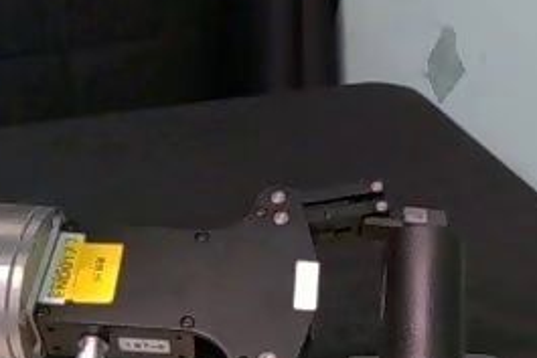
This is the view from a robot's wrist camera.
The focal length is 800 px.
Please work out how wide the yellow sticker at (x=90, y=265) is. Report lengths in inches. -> 0.9 in.
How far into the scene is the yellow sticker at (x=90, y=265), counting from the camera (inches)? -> 11.5 in.
